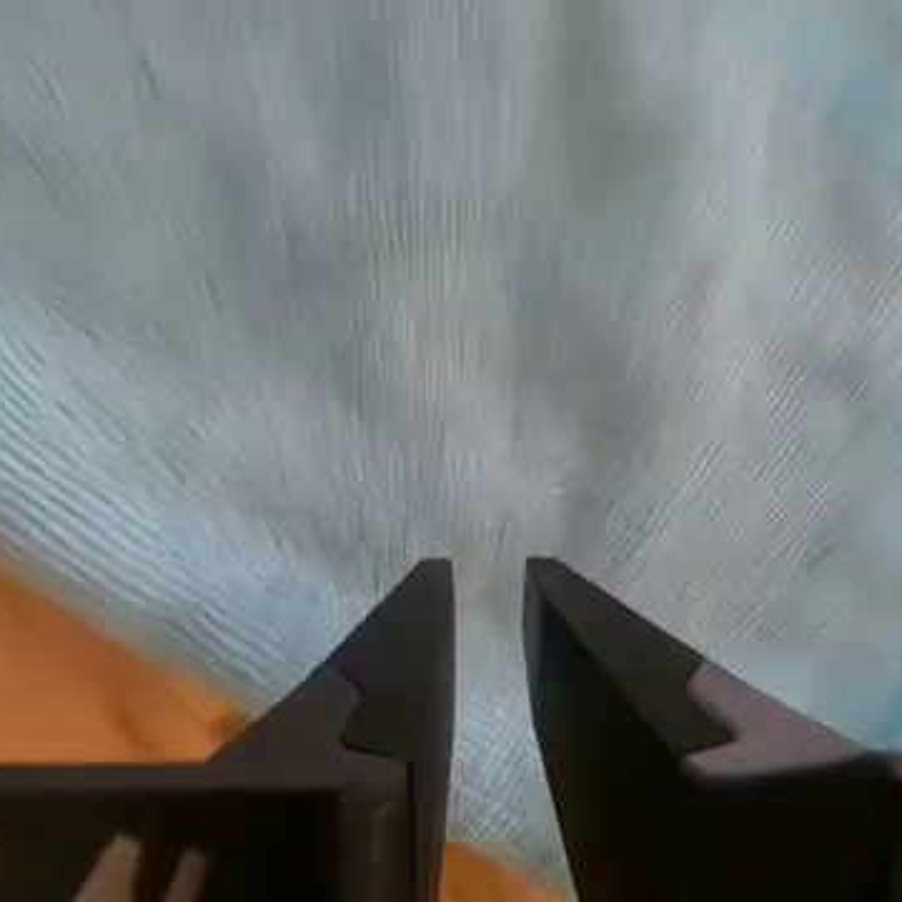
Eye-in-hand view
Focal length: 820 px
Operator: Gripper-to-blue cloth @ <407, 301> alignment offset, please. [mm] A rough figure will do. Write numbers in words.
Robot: left: twelve millimetres / up: thirty-three millimetres
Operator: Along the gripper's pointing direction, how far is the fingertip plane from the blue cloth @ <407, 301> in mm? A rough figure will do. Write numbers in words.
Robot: thirty-one millimetres
